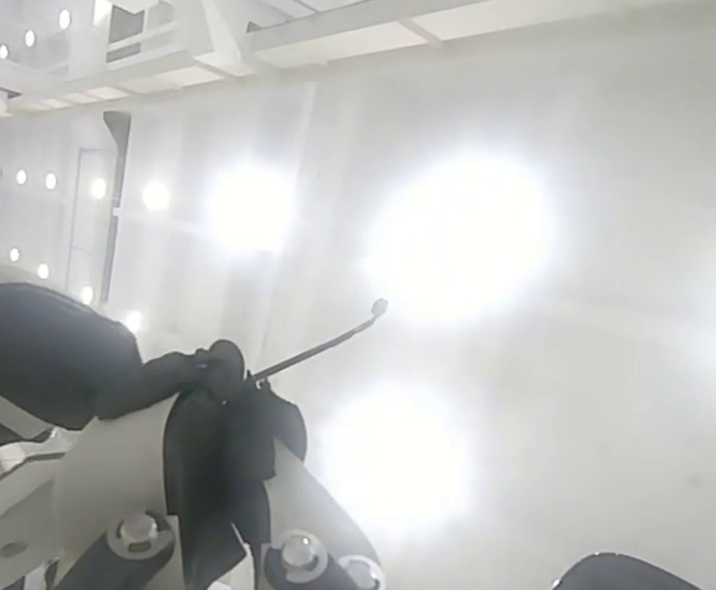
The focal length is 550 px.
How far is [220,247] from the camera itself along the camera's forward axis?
222.59 inches

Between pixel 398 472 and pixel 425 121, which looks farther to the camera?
pixel 425 121

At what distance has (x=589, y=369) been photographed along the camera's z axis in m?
3.46

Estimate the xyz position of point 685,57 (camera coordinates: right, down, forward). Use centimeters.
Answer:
(157.6, -112.1, 364.9)

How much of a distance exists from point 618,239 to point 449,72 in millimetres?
1903

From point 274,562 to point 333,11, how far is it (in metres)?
5.92

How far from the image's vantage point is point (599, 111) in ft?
12.66

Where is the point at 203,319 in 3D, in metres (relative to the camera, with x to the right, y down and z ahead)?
(-1.605, 0.267, 5.503)

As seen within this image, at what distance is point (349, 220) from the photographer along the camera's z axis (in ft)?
16.01

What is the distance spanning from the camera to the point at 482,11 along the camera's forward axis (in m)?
4.43

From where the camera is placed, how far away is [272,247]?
17.659 ft

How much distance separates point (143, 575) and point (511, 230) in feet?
13.21

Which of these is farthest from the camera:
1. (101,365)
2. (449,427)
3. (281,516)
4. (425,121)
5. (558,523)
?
(425,121)

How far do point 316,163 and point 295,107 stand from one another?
29.97 inches

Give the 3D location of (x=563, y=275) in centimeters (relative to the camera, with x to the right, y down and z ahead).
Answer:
(112.1, -4.6, 368.6)

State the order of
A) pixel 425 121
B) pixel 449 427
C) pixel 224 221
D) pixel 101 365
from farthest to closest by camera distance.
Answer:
pixel 224 221, pixel 425 121, pixel 449 427, pixel 101 365

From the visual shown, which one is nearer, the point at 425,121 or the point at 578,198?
the point at 578,198

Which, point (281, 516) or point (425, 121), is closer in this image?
point (281, 516)

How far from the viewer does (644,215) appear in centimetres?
351.1

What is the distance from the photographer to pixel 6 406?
0.453 ft

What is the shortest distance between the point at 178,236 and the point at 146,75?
1654mm

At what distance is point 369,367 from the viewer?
4.43 m

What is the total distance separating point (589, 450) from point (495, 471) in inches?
22.00
